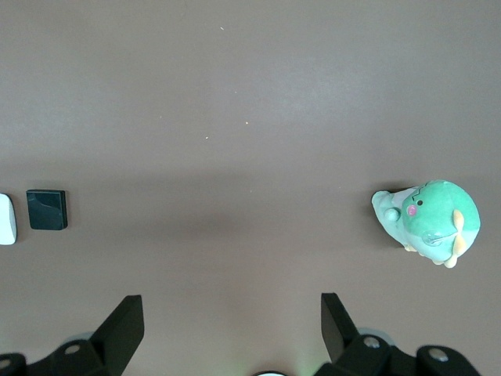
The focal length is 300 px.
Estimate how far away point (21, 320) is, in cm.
69.6
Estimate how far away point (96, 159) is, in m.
0.612
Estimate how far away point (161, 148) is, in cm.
60.3
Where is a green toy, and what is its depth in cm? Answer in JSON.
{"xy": [432, 217], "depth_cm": 43.9}
